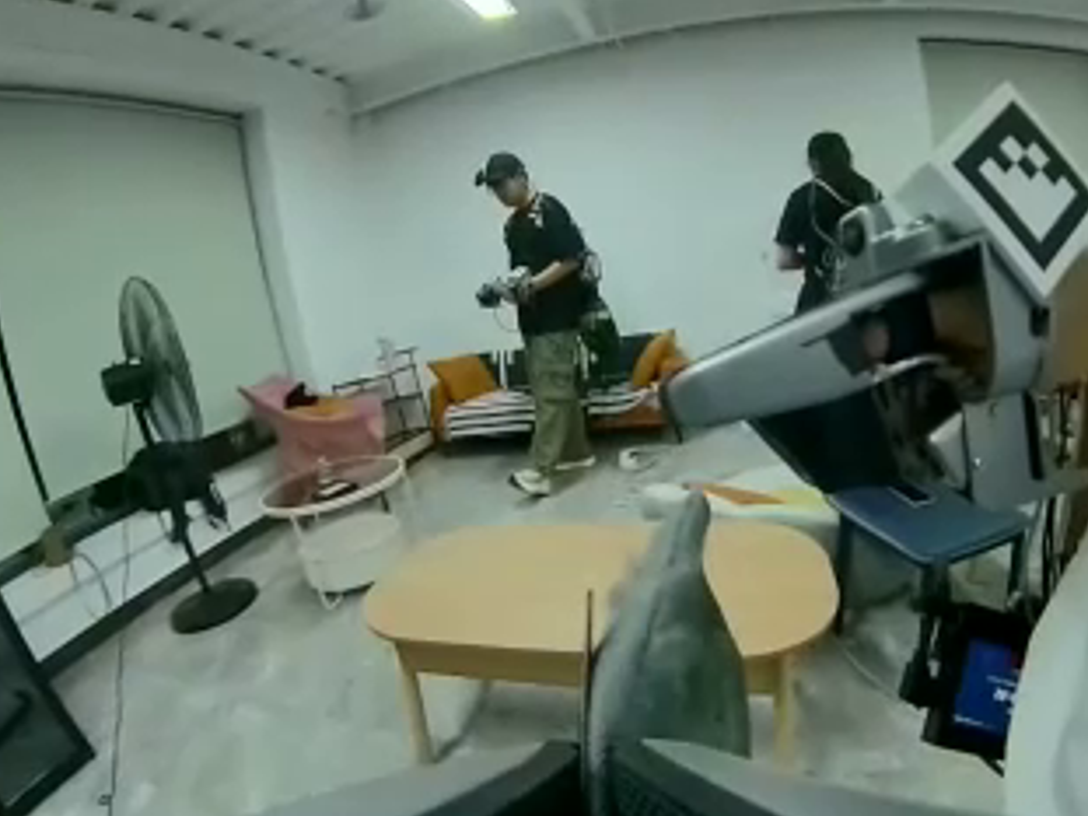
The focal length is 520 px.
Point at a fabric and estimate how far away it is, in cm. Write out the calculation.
Location: (557, 386)
Edge pixels: (554, 333), (561, 459)
Span in the image = √((561 − 554)² + (459 − 333)²) = 126 px
Actual span ≈ 70.9 cm
Depth = focal length × actual span ÷ span in the image = 520 × 70.9 ÷ 126 = 292.6 cm
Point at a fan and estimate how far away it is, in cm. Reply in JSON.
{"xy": [152, 376], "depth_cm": 180.2}
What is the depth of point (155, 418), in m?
1.92
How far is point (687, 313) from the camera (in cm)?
353.8
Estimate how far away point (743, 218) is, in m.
3.22
